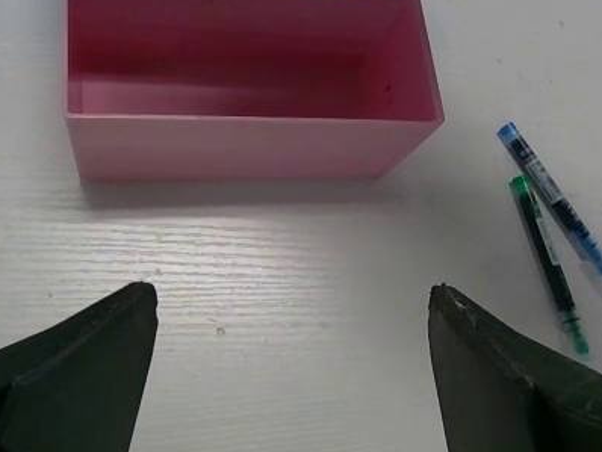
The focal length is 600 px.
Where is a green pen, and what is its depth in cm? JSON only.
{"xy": [536, 226], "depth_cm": 35.7}
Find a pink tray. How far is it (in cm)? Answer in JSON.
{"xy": [206, 77], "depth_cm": 32.9}
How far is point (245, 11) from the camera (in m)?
0.293
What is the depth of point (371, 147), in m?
0.297
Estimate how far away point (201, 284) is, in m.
0.299
